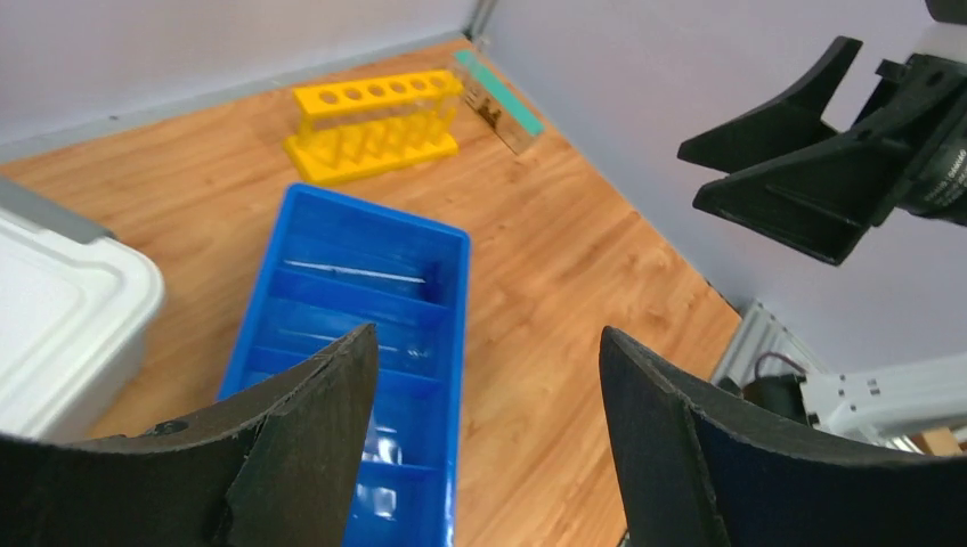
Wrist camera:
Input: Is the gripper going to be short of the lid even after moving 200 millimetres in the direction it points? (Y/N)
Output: N
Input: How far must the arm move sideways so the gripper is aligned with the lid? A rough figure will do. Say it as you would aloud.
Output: left two hundred fifty-seven millimetres
